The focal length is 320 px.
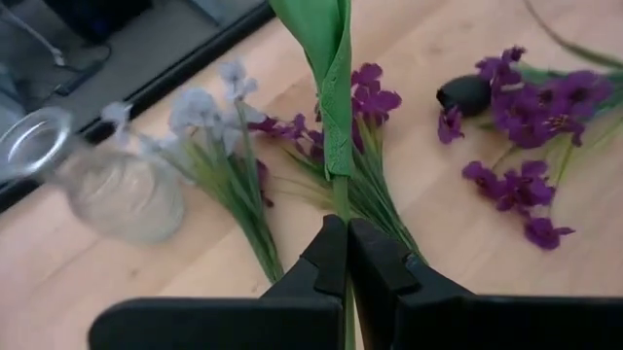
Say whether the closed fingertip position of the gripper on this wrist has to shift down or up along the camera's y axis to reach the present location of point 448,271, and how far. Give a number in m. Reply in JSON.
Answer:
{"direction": "down", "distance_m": 0.052}

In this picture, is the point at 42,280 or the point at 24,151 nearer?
the point at 24,151

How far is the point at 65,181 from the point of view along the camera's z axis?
21.1cm

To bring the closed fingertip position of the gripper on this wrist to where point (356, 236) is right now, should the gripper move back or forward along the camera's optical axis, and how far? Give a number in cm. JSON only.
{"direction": "back", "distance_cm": 2.5}

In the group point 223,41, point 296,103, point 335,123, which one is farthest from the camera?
point 223,41

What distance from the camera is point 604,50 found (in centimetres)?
30.5

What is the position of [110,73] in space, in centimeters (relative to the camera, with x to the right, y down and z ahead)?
(-124.0, -63.7, 190.0)

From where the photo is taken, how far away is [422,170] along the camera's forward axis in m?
0.281

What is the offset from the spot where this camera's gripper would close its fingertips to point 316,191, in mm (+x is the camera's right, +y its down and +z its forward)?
(-8, -7, 179)

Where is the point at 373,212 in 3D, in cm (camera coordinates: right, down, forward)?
(4.9, 2.9, 26.1)

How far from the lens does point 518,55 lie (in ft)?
0.860

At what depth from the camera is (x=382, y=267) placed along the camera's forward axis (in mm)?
68

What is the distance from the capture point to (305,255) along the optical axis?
2.95 inches

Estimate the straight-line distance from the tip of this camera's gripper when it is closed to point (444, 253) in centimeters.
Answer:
16.9

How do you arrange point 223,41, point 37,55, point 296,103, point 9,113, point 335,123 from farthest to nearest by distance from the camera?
point 37,55 > point 9,113 > point 223,41 > point 296,103 > point 335,123

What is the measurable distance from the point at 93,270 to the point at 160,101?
0.203 metres

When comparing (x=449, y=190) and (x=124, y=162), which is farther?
(x=449, y=190)

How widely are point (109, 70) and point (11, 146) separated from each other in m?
2.124

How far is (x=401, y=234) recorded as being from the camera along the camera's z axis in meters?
0.251

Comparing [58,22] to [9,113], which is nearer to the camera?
[9,113]

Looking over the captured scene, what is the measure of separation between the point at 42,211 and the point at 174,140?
6.66 inches

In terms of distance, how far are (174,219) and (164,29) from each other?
215.4 cm

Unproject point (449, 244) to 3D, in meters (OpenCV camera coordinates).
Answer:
(0.106, 0.053, 0.247)

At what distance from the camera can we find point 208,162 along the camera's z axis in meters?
0.297

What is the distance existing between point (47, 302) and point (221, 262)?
17.0 cm

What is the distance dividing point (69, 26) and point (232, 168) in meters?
2.518

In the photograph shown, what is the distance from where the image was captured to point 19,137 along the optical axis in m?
0.197
